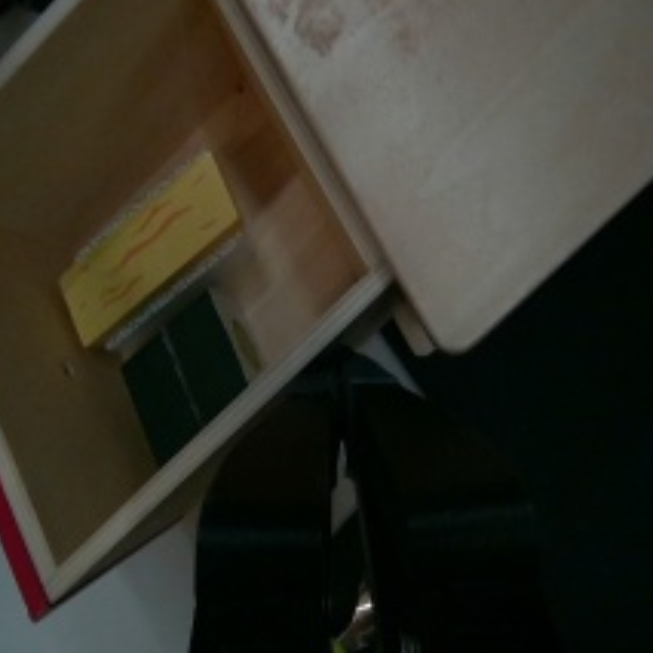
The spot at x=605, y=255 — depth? The spot at x=605, y=255 sits about 21.3 cm away.
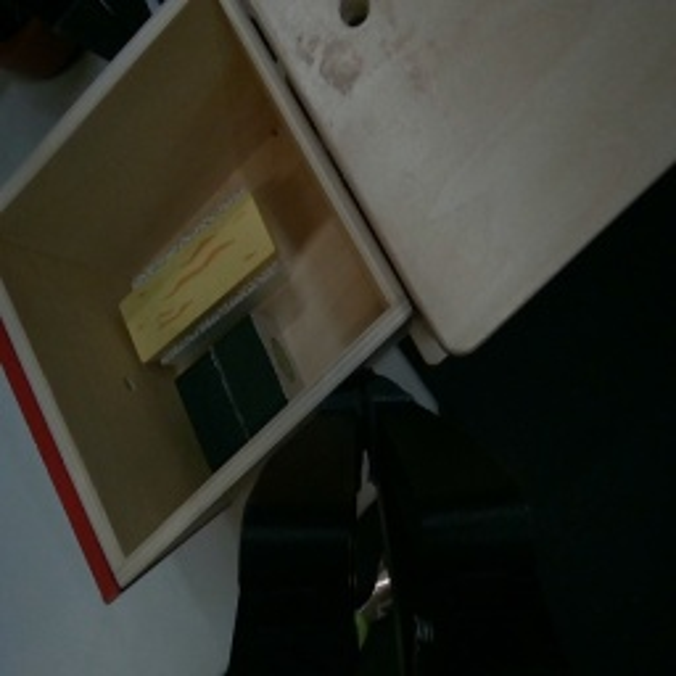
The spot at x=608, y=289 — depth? The spot at x=608, y=289 sits about 20.5 cm away.
